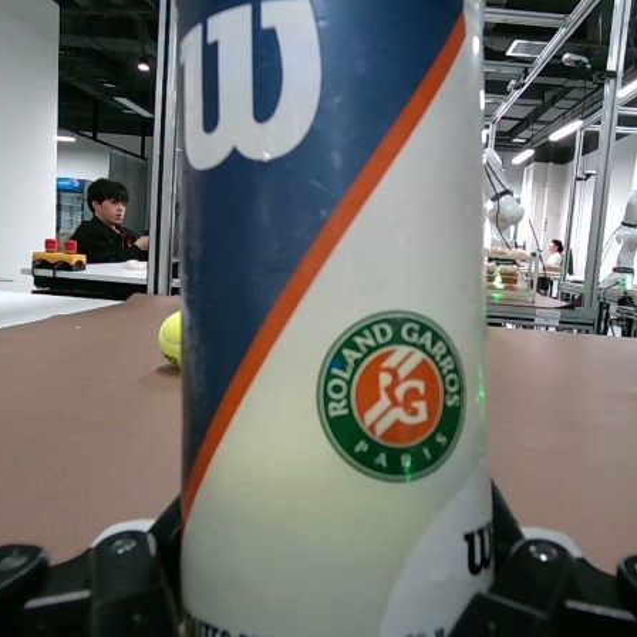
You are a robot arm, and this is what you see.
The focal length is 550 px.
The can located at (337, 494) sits 8.0 cm from the gripper's fingertips.
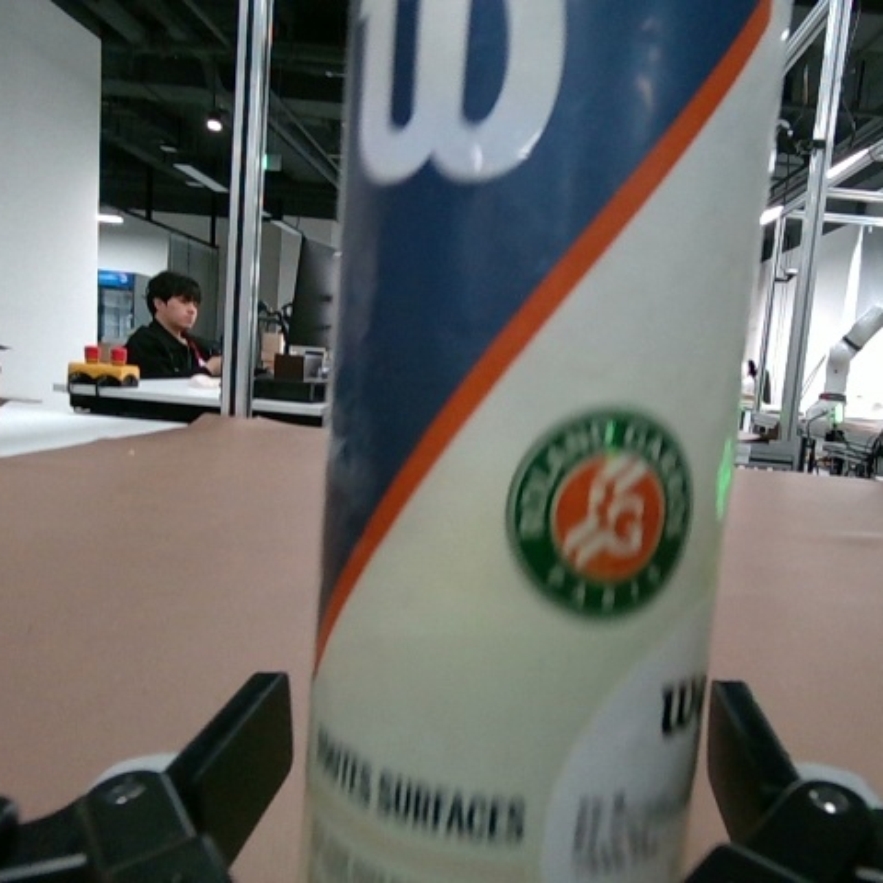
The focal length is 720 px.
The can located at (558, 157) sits 12.4 cm from the gripper's fingertips.
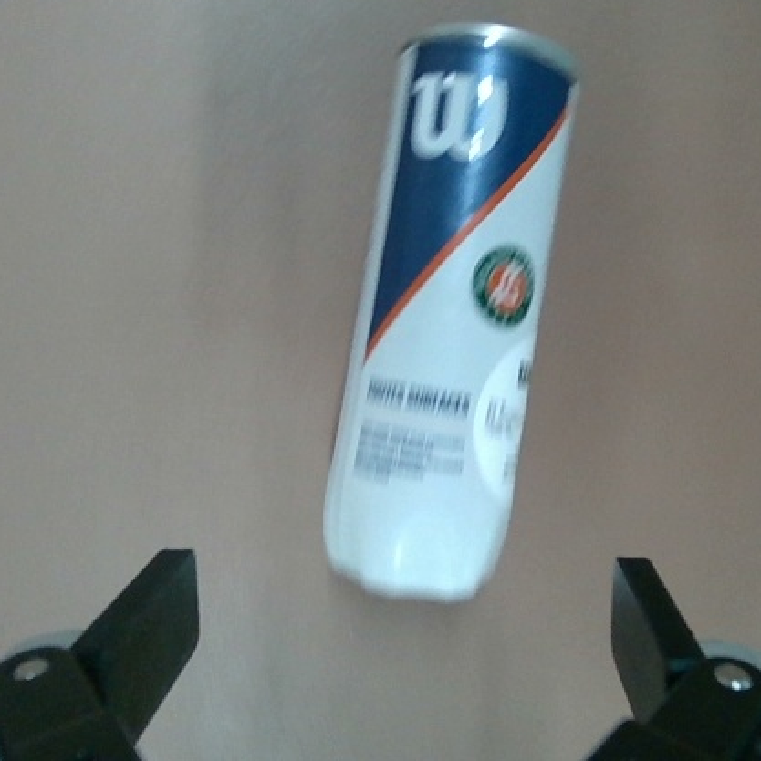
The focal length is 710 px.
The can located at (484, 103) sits 17.5 cm from the gripper's fingertips.
